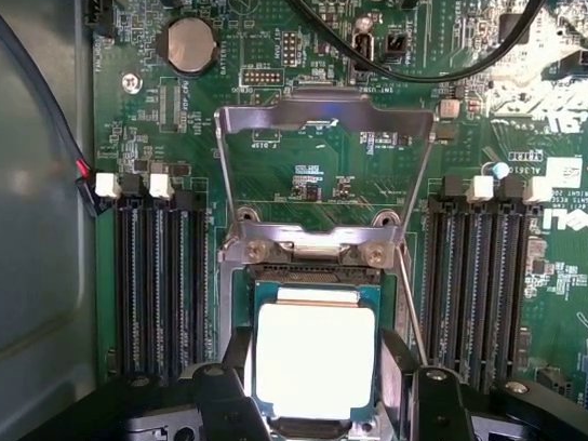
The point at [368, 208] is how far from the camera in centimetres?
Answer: 17.1 centimetres
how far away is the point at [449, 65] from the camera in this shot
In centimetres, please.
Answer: 16.5 centimetres
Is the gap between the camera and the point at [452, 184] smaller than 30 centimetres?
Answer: yes
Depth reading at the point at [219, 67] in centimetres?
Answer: 16.8 centimetres
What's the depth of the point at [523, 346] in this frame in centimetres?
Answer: 17.4 centimetres
